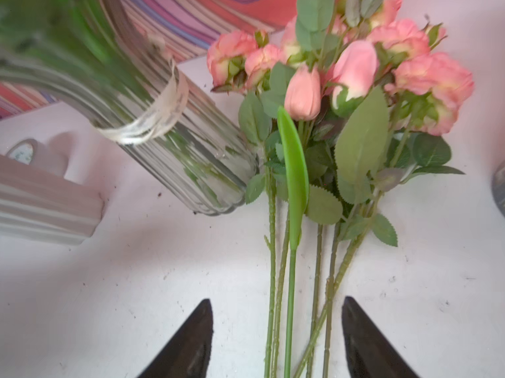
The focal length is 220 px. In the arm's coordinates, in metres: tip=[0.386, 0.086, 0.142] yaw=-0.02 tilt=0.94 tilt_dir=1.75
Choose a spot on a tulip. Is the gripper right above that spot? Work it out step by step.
Tulip: at (302, 104)
Spot straight below the gripper: (316, 303)
Error right in the image ≈ 0.006 m, after correcting for the viewing angle (in raw pixels, the point is left of the landing spot)
Error up in the image ≈ 0.152 m
Image right, in the arm's axes = (cos(yaw), sin(yaw)) = (cos(-0.02), sin(-0.02)) = (1.000, -0.020)
Image up, in the arm's axes = (-sin(yaw), cos(yaw)) = (0.020, 1.000)
Move = error right * image right + error up * image up = 0.006 * (1.000, -0.020) + 0.152 * (0.020, 1.000) = (0.009, 0.152) m
New position = tip + move = (0.386, 0.086) + (0.009, 0.152) = (0.395, 0.238) m
Length of the move = sqrt(0.009^2 + 0.152^2) = 0.152 m
Lined up (within 0.02 m)? 0.152 >= 0.02, so no
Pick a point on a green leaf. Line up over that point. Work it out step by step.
Green leaf: at (383, 229)
Spot straight below the gripper: (316, 303)
Error right in the image ≈ 0.067 m
Error up in the image ≈ 0.057 m
Image right, in the arm's axes = (cos(yaw), sin(yaw)) = (cos(-0.02), sin(-0.02)) = (1.000, -0.020)
Image up, in the arm's axes = (-sin(yaw), cos(yaw)) = (0.020, 1.000)
Move = error right * image right + error up * image up = 0.067 * (1.000, -0.020) + 0.057 * (0.020, 1.000) = (0.068, 0.056) m
New position = tip + move = (0.386, 0.086) + (0.068, 0.056) = (0.454, 0.142) m
Length of the move = sqrt(0.068^2 + 0.056^2) = 0.088 m
Lined up before the move (within 0.02 m)? 0.088 >= 0.02, so no
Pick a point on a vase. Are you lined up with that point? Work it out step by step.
Vase: at (57, 39)
Spot straight below the gripper: (316, 303)
Error right in the image ≈ -0.087 m
Error up in the image ≈ 0.102 m
Image right, in the arm's axes = (cos(yaw), sin(yaw)) = (cos(-0.02), sin(-0.02)) = (1.000, -0.020)
Image up, in the arm's axes = (-sin(yaw), cos(yaw)) = (0.020, 1.000)
Move = error right * image right + error up * image up = -0.087 * (1.000, -0.020) + 0.102 * (0.020, 1.000) = (-0.085, 0.104) m
New position = tip + move = (0.386, 0.086) + (-0.085, 0.104) = (0.301, 0.190) m
Length of the move = sqrt((-0.085)^2 + 0.104^2) = 0.134 m
Lined up (within 0.02 m)? 0.134 >= 0.02, so no
